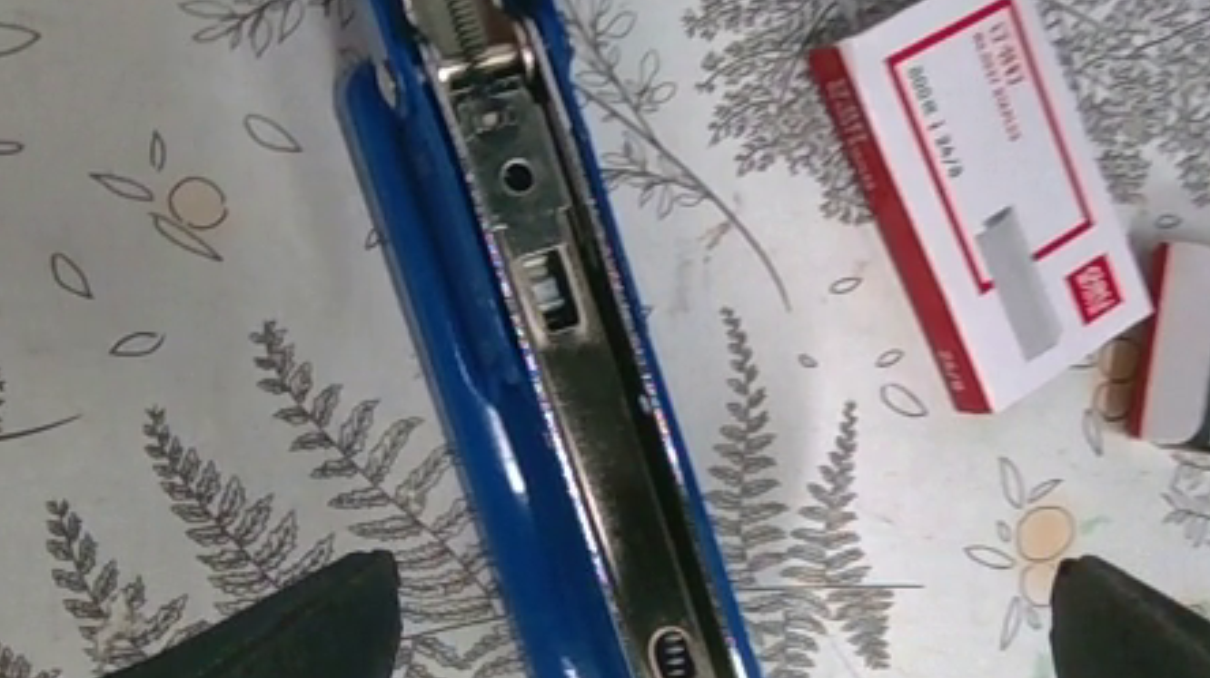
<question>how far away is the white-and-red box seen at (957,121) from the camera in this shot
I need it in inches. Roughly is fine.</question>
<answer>8 inches from the camera.</answer>
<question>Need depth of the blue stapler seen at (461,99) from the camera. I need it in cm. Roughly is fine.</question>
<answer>Close to 15 centimeters.</answer>
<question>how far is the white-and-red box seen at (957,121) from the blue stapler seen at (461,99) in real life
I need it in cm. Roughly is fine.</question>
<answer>It comes to 8 centimeters.</answer>
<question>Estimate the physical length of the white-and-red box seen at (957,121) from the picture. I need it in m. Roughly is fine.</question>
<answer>That's around 0.07 meters.</answer>
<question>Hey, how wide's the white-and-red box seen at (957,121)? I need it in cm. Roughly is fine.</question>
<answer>It's about 4 centimeters across.</answer>
